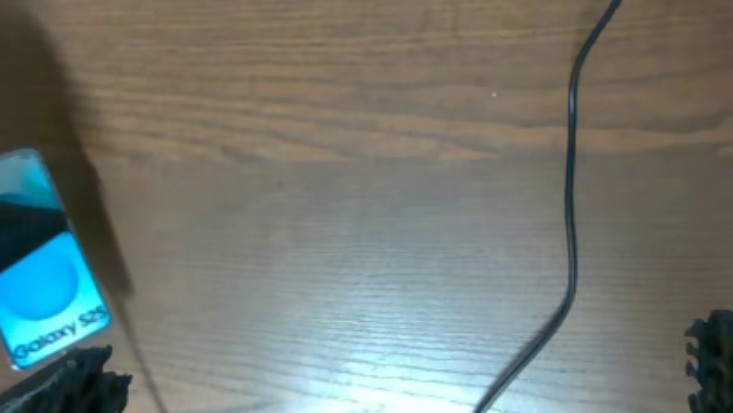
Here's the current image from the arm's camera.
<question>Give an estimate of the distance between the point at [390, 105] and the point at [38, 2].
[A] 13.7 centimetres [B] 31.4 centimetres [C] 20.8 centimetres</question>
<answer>[B] 31.4 centimetres</answer>
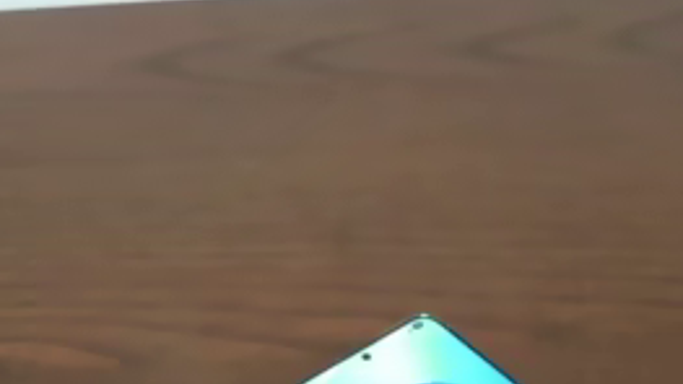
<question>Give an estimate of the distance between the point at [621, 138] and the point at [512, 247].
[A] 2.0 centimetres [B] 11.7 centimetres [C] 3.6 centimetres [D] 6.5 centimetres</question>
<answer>[B] 11.7 centimetres</answer>
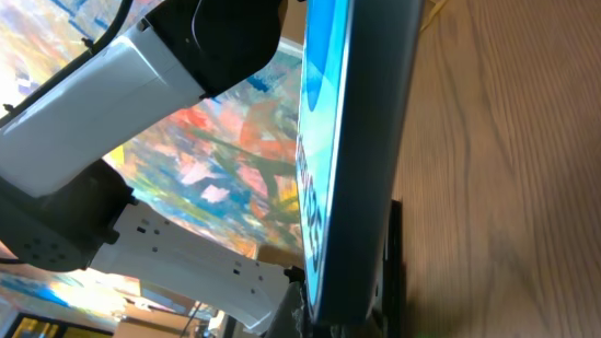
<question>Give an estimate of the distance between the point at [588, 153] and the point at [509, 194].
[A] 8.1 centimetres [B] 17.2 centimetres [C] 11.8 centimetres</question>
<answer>[A] 8.1 centimetres</answer>
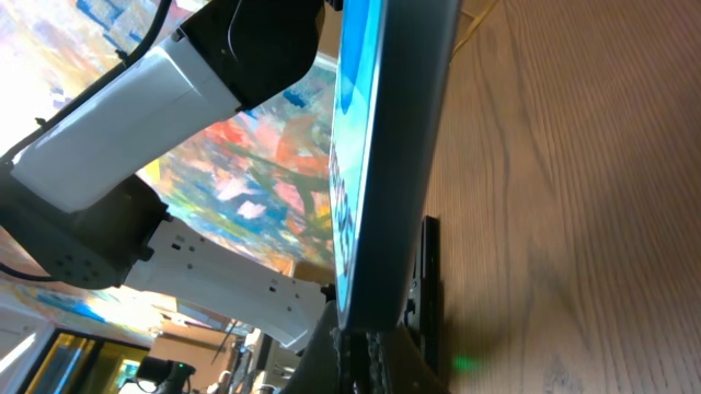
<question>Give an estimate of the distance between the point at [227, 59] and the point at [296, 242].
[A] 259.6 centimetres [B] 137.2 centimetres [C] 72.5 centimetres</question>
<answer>[B] 137.2 centimetres</answer>
